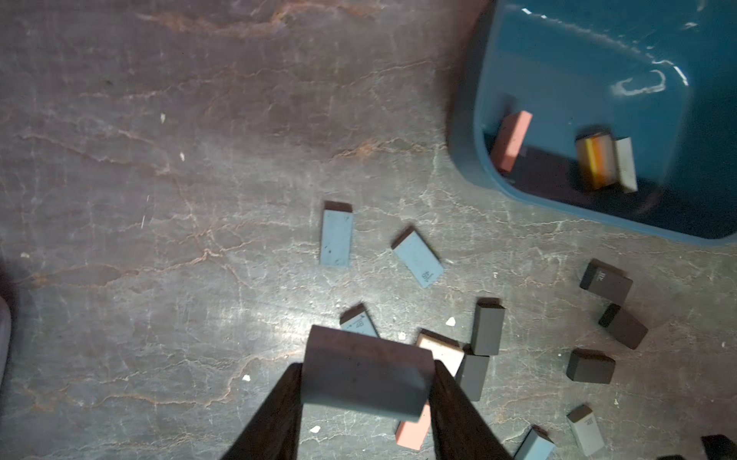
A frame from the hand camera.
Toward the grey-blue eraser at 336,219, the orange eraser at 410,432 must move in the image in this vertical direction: up.
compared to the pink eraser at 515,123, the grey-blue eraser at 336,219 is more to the left in this shot.
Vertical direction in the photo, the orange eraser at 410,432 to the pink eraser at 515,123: up.
